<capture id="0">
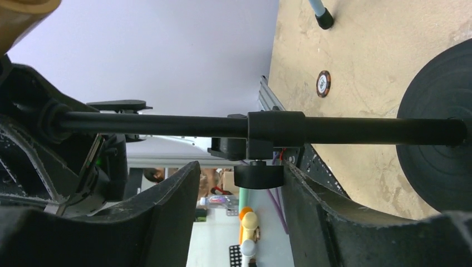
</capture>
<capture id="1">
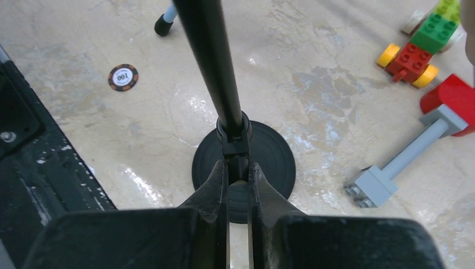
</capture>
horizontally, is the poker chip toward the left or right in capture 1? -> left
